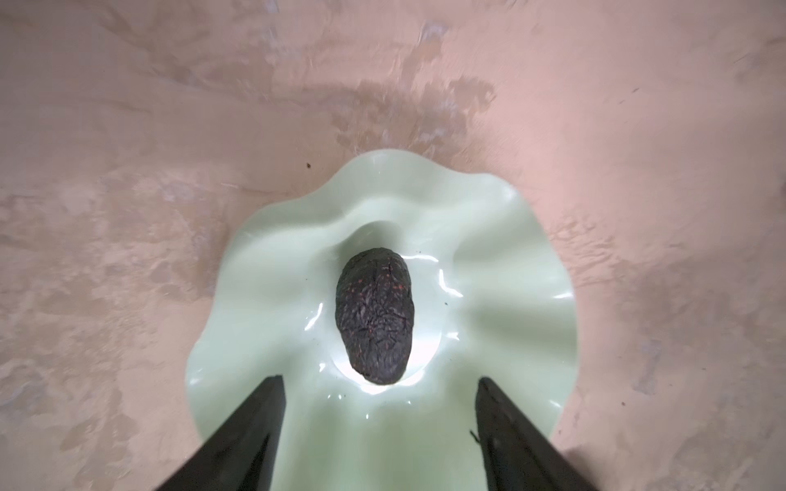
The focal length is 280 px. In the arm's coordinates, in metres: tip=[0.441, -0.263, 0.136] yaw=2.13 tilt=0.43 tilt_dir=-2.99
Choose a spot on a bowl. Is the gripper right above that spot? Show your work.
Bowl: pixel (367, 435)
Where the gripper would land: (355, 321)
Gap right in the image ≈ 0.012 m
Gap up in the image ≈ -0.096 m
Image right, in the arm's axes = (cos(yaw), sin(yaw)) = (cos(2.13), sin(2.13)) = (-0.531, 0.848)
Image up, in the arm's axes = (-sin(yaw), cos(yaw)) = (-0.848, -0.531)
Move = gap right × image right + gap up × image up = 0.012 × (-0.531, 0.848) + (-0.096) × (-0.848, -0.531) = (0.075, 0.061) m
New position = tip + move = (0.441, -0.263) + (0.075, 0.061) = (0.516, -0.202) m
Distance to move = √(0.075² + 0.061²) = 0.097 m
Lined up (within 0.02 m)? 0.097 ≥ 0.02, so no
